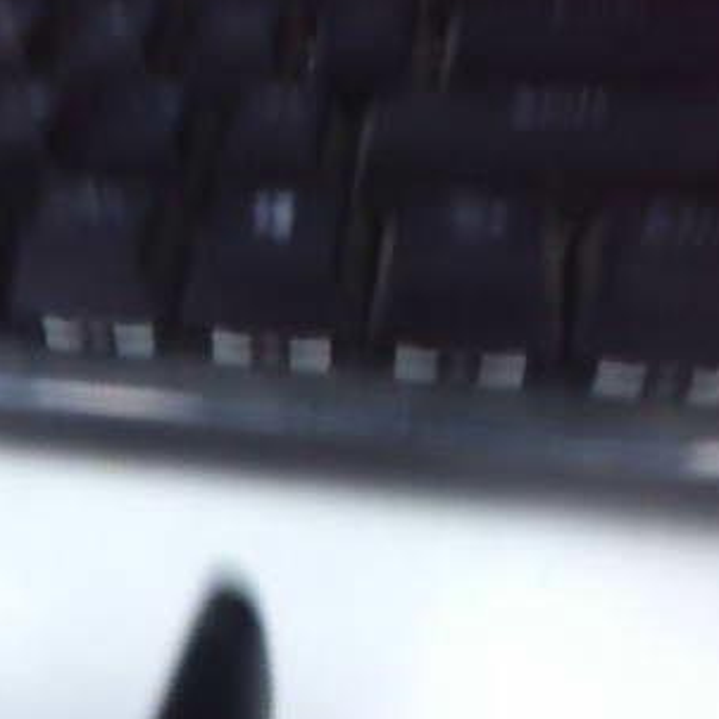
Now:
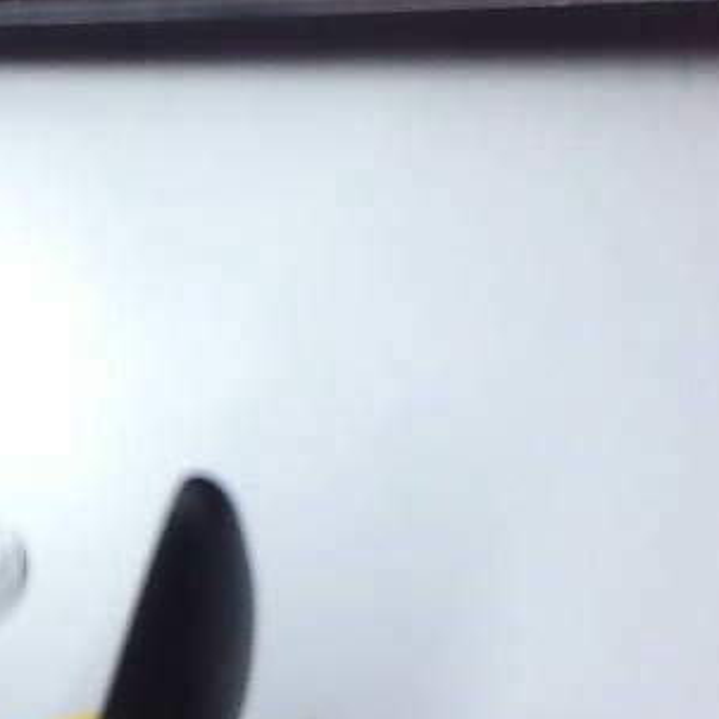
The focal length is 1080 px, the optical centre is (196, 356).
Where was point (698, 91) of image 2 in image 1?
out of view
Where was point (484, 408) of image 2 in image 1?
out of view
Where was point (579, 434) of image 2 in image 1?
out of view
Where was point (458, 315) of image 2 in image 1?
out of view
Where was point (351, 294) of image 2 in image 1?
out of view
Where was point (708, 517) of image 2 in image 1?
out of view
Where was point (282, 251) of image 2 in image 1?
out of view
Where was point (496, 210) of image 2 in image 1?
out of view
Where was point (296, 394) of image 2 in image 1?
out of view
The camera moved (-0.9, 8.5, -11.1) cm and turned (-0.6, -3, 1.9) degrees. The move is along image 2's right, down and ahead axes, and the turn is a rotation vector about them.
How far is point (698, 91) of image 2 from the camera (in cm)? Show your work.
In image 1: out of view, so can't triangulate
Estimated depth ≈ 23.3 cm
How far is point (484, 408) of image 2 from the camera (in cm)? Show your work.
In image 1: out of view, so can't triangulate
Estimated depth ≈ 19.1 cm
